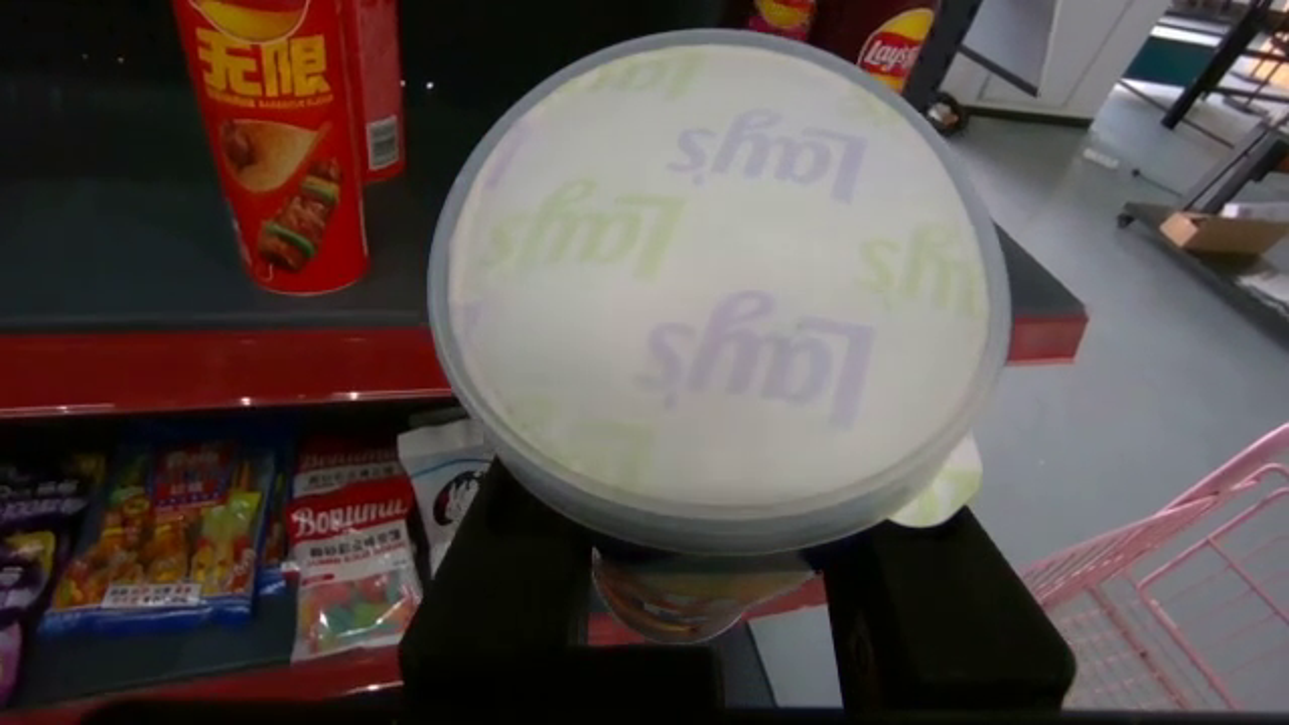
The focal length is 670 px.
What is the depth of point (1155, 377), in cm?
223.7
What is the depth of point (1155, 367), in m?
2.268
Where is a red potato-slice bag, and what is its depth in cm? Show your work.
Pixel: (351, 544)
Opposite edges: (347, 487), (358, 646)
Size in the image = sqrt((358 - 347)^2 + (646 - 487)^2) = 159 px
True size ≈ 16.1 cm
Distance = focal length * true size / size in the image = 670 * 16.1 / 159 = 67.8 cm
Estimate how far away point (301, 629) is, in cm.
63.9
